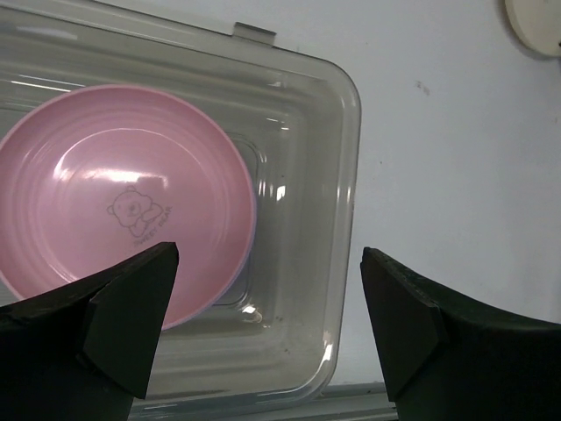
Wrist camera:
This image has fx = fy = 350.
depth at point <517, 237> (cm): 51
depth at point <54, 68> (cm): 30
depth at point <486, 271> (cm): 50
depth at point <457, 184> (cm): 47
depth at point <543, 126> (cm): 52
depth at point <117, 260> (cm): 29
